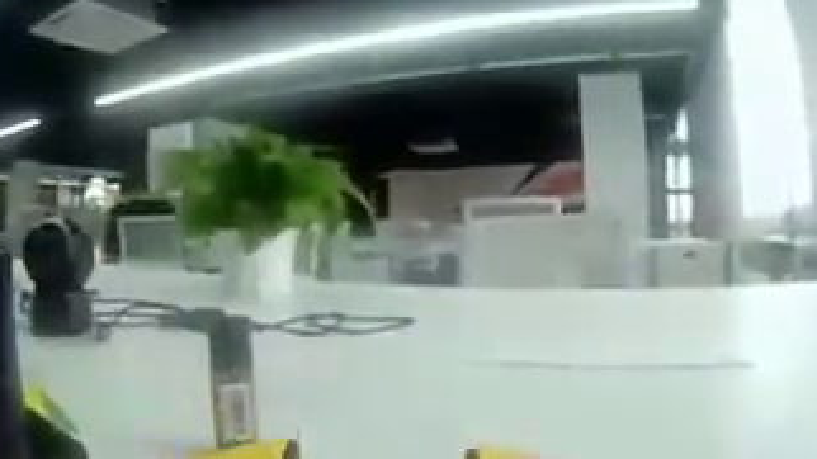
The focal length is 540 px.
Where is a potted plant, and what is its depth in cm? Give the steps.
Position in the image: (257, 188)
Edge pixels: (215, 234), (325, 158)
Span in the image = √((325 − 215)² + (234 − 158)²) = 134 px
Physical span ≈ 23.7 cm
Depth = focal length × physical span ÷ span in the image = 540 × 23.7 ÷ 134 = 95.5 cm
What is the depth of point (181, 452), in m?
0.268
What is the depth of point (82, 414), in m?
0.303
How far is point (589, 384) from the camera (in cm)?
39.9
